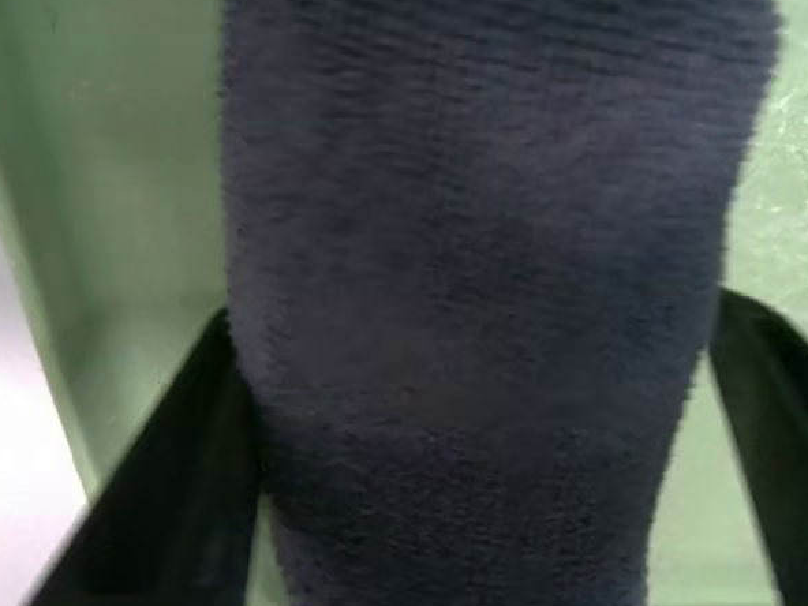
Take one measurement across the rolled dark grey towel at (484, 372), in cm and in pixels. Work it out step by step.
Real size: about 5.1 cm
Edges: (229, 321), (682, 413)
Size in pixels = sqrt((682 - 229)^2 + (413 - 321)^2) = 462 px
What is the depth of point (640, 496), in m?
0.100
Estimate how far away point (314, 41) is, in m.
0.076
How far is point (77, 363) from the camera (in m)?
0.133
